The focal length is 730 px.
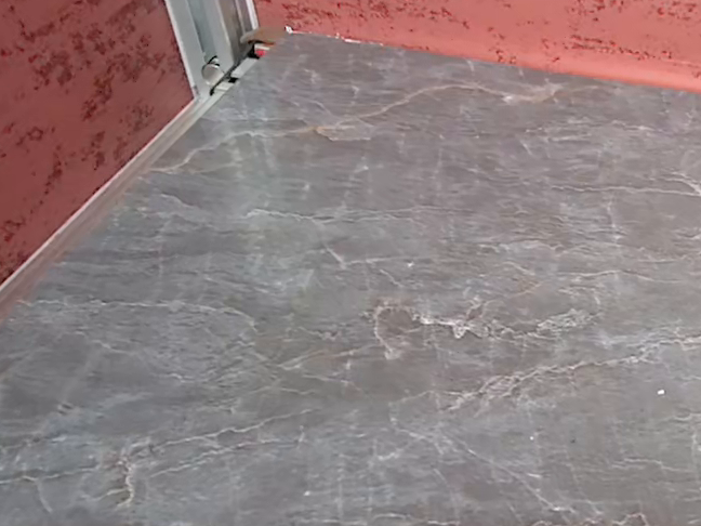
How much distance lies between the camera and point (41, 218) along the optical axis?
1.400ft

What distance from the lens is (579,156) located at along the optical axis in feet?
1.13

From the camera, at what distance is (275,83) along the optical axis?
0.42 meters

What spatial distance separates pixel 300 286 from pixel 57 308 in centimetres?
8.2

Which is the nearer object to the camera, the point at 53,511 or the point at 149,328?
the point at 53,511

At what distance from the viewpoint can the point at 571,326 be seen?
263mm

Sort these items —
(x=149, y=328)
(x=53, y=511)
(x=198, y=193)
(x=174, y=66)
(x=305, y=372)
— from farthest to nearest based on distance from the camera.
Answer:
(x=174, y=66), (x=198, y=193), (x=149, y=328), (x=305, y=372), (x=53, y=511)

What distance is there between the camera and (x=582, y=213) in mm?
311

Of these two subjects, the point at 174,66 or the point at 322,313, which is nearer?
the point at 322,313

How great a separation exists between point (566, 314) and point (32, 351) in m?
0.18

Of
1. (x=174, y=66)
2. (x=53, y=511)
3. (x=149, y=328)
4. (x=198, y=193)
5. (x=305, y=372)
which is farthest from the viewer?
(x=174, y=66)

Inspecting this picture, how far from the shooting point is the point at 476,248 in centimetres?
30.3

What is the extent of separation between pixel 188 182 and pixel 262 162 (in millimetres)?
31

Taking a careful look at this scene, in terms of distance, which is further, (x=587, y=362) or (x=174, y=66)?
(x=174, y=66)

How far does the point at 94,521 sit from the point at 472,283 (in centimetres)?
14.1

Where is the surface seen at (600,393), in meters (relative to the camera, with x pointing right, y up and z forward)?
(0.084, -0.041, 0.237)

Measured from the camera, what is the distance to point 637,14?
40.2 centimetres

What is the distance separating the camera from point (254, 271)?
31.0 cm

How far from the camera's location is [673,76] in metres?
0.41

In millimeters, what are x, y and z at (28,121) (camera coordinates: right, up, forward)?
(-136, 58, 411)

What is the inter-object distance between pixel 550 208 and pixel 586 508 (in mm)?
145

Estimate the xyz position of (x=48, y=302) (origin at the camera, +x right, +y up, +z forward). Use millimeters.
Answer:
(-100, -15, 312)
